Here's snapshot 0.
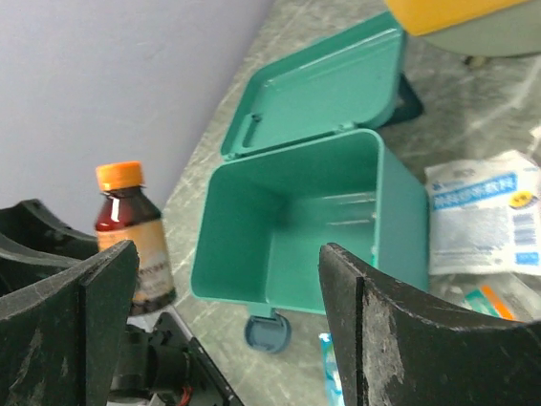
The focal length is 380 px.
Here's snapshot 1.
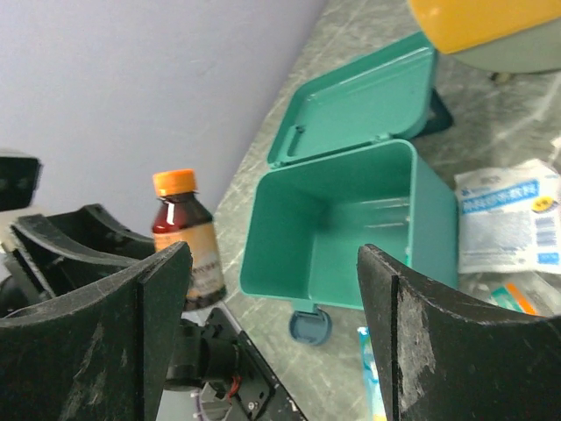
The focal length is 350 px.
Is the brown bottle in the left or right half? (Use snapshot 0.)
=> Left.
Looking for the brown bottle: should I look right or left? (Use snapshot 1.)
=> Left.
